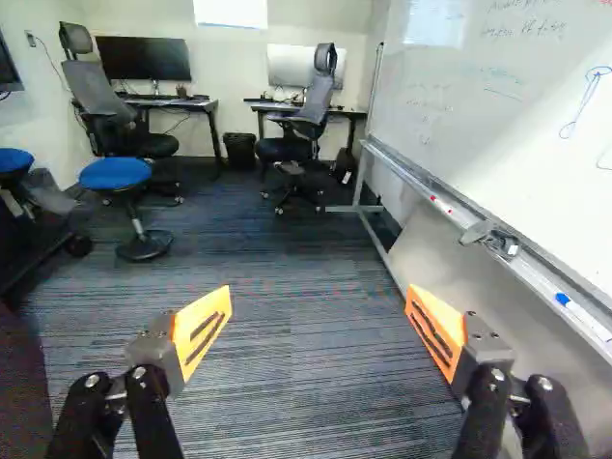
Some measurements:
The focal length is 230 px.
By my estimate, the spot at pixel <99, 288> is 129.6 centimeters from the camera.
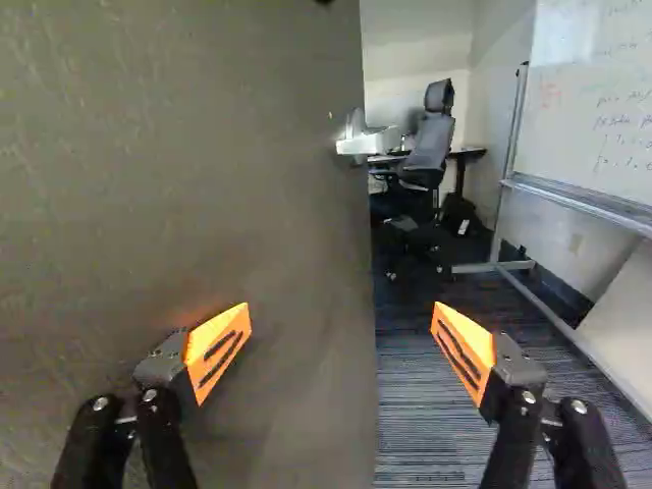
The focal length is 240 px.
By my estimate, the spot at pixel <449, 238> is 233.9 centimeters from the camera.
